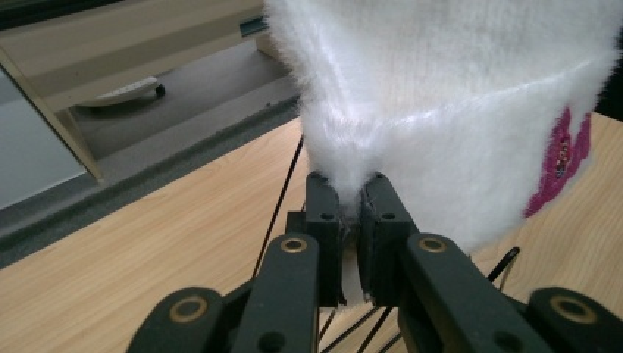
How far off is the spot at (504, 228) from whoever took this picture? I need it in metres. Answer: Depth: 0.177 m.
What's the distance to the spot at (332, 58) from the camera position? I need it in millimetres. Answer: The camera is 94 mm from the spot at (332, 58).
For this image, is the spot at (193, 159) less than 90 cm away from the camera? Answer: no
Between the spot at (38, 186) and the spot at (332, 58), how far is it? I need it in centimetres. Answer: About 146.0 cm.
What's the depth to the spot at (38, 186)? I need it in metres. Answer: Maybe 1.153 m.
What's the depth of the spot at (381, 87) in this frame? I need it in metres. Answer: That's 0.107 m.
